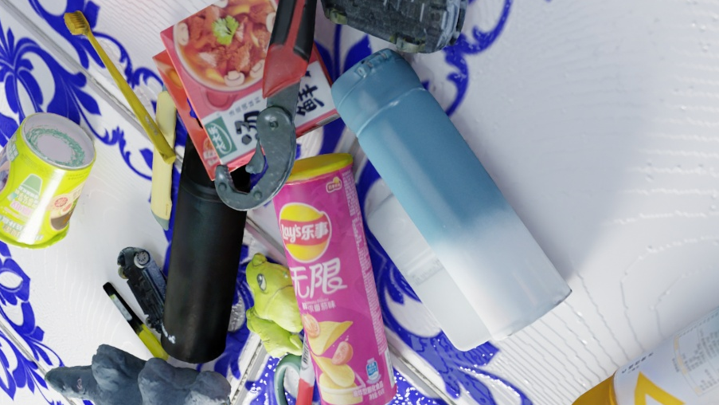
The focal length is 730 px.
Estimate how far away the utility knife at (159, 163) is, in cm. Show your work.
Edges: (166, 91), (159, 224)
Physical span across the line of sight ≈ 13.0 cm
Apparent span = √((166 − 159)² + (224 − 91)²) = 133 px
Distance from the camera = focal length × physical span / apparent span = 730 × 13.0 / 133 = 71.4 cm
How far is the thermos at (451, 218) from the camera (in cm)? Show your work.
Edges: (343, 73), (521, 328)
Physical span across the line of sight ≈ 22.1 cm
Apparent span = √((521 − 343)² + (328 − 73)²) = 311 px
Distance from the camera = focal length × physical span / apparent span = 730 × 22.1 / 311 = 51.9 cm
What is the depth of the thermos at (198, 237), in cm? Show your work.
Edges: (197, 153), (171, 357)
Physical span across the line of sight ≈ 19.7 cm
Apparent span = √((197 − 171)² + (357 − 153)²) = 206 px
Distance from the camera = focal length × physical span / apparent span = 730 × 19.7 / 206 = 69.8 cm
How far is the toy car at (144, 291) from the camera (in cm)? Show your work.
Edges: (119, 253), (163, 332)
Physical span across the line of sight ≈ 10.0 cm
Apparent span = √((163 − 119)² + (332 − 253)²) = 90 px
Distance from the camera = focal length × physical span / apparent span = 730 × 10.0 / 90 = 81.1 cm
